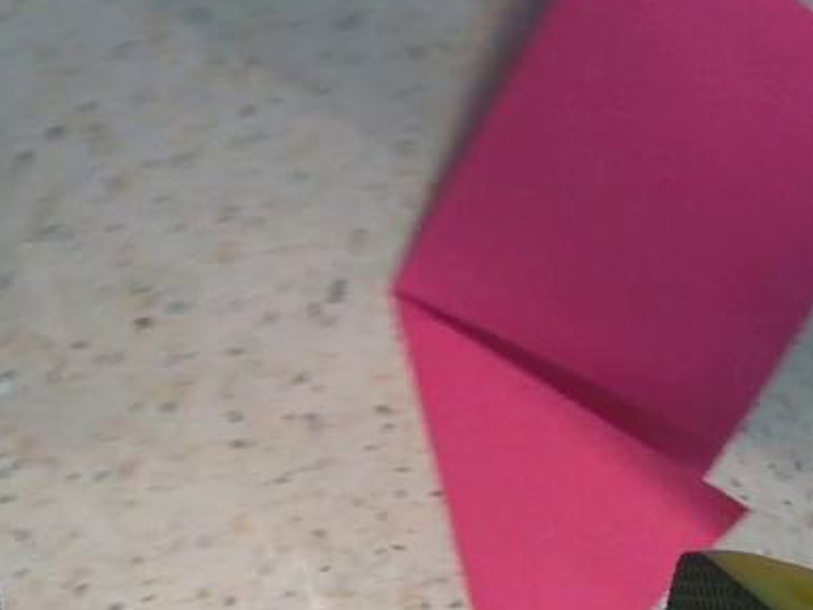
Measured from the camera, the paper is 7.3 in away.
From one end to the other, the paper is roughly 5.9 in.
